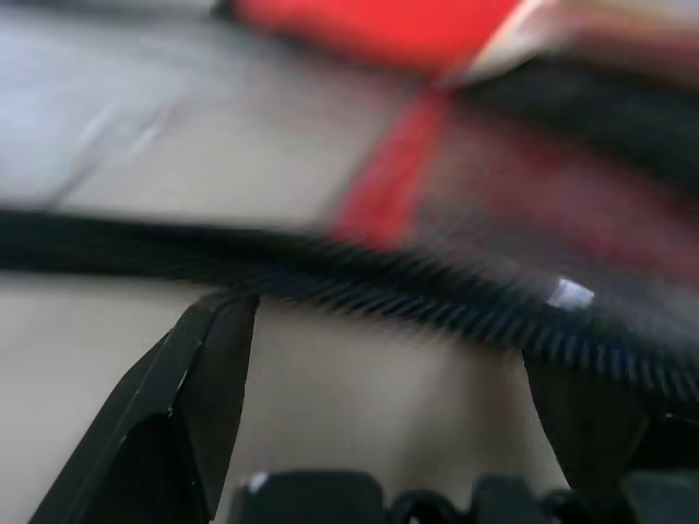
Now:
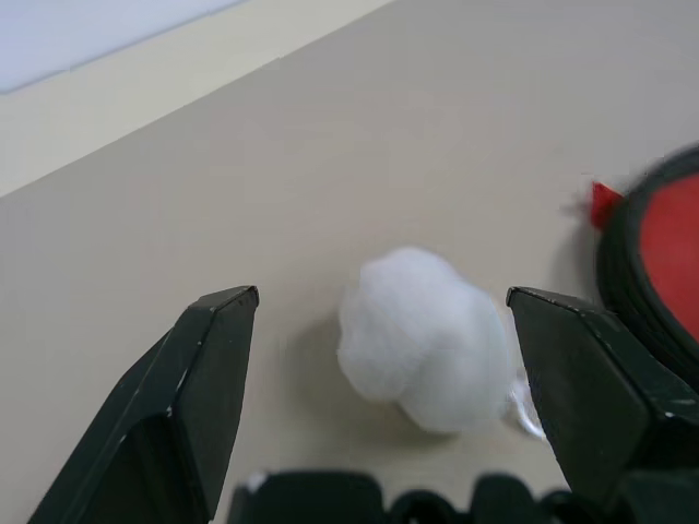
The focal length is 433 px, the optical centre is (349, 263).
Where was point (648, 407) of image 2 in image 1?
on the gripper
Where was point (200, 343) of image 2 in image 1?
on the gripper
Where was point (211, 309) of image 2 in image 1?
on the gripper
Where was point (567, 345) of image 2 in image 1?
on the gripper
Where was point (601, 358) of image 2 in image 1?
on the gripper
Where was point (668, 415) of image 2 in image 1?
on the gripper
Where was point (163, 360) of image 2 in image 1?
on the gripper
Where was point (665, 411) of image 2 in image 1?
on the gripper
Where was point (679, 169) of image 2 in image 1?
out of view
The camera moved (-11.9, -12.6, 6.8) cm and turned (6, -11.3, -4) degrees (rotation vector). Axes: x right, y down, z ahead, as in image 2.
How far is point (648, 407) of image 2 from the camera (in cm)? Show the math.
Same point in image 1: it moves with the camera, so can't triangulate
Depth by eye ≈ 5.9 cm
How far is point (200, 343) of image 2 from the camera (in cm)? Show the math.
Same point in image 1: it moves with the camera, so can't triangulate
Depth by eye ≈ 6.9 cm
